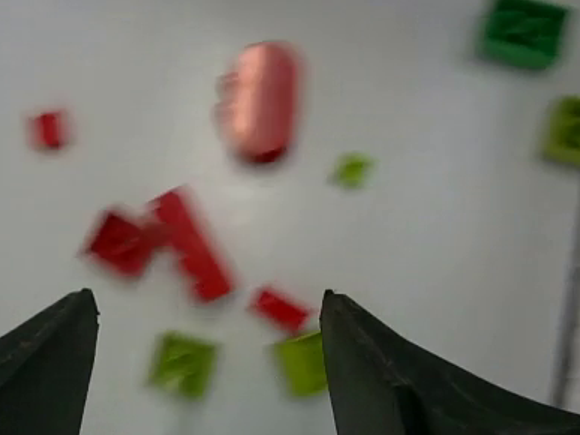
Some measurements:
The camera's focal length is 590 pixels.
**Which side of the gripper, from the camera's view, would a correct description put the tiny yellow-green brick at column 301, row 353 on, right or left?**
right

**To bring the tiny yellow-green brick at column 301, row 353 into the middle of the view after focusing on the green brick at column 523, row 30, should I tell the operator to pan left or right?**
left

